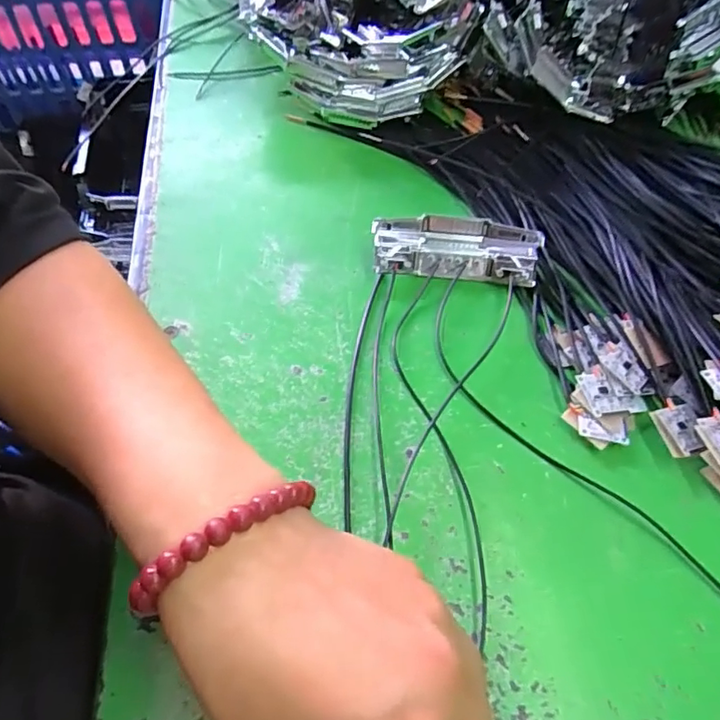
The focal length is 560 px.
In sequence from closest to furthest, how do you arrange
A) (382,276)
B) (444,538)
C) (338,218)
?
(444,538) → (382,276) → (338,218)

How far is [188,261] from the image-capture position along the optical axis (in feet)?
1.154

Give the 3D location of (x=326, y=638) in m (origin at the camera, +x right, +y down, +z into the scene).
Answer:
(-0.009, 0.078, 0.157)

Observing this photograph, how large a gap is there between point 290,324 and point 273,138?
0.180 metres

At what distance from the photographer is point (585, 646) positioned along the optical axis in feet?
0.764

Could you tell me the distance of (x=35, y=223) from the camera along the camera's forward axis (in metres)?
0.236

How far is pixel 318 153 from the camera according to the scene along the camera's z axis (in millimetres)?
416

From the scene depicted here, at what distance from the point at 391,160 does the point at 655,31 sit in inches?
7.63

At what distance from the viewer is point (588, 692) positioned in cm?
22.3

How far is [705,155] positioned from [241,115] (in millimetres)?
335

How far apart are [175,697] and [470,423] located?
178 millimetres

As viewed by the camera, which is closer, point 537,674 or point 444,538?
point 537,674

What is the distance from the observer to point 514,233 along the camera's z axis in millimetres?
339

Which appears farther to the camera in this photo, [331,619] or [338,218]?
[338,218]

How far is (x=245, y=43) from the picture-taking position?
1.568 ft

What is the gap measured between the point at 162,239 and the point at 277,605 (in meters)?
0.272

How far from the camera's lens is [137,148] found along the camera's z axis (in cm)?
81.9

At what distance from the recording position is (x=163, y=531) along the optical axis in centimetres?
16.8

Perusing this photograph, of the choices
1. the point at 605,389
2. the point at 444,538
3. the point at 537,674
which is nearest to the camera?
the point at 537,674

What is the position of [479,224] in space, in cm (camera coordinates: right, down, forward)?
(7.4, -8.4, 34.4)

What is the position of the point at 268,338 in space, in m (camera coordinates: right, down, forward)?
(-0.053, -0.012, 0.320)

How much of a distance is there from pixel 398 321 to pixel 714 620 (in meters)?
0.205

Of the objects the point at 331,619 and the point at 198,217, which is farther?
the point at 198,217
